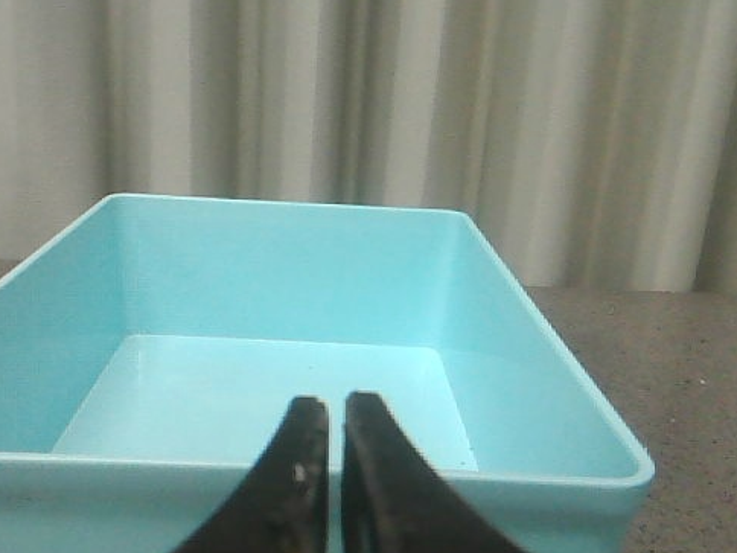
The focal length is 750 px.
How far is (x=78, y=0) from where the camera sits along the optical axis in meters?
0.604

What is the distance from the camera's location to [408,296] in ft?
1.686

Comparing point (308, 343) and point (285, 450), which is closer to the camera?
point (285, 450)

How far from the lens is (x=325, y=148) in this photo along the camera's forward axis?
65.6 centimetres

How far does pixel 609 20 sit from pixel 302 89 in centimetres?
26.6

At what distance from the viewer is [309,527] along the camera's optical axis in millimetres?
74

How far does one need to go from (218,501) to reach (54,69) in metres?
0.510

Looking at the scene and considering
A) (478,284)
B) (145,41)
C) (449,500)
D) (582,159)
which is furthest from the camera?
(582,159)

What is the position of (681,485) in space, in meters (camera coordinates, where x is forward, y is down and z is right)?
(0.411, 0.111, 0.166)

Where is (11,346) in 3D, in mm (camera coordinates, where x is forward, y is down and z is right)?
(329, 31, -158)

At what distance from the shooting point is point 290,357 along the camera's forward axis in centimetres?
49.8

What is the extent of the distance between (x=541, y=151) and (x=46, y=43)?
426 mm

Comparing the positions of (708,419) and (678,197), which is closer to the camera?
(708,419)

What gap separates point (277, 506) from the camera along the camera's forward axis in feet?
0.251

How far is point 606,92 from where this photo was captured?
0.674m

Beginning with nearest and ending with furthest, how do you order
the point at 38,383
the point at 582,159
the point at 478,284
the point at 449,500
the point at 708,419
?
1. the point at 449,500
2. the point at 38,383
3. the point at 478,284
4. the point at 708,419
5. the point at 582,159

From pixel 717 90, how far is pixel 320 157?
13.36 inches

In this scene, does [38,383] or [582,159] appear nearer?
[38,383]

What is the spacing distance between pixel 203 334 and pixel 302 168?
0.676 ft

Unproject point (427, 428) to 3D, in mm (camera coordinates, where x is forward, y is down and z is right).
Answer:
(425, 86, 33)

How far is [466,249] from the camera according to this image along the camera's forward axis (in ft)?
1.529

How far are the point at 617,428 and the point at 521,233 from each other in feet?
1.538

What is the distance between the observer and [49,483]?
0.206 meters
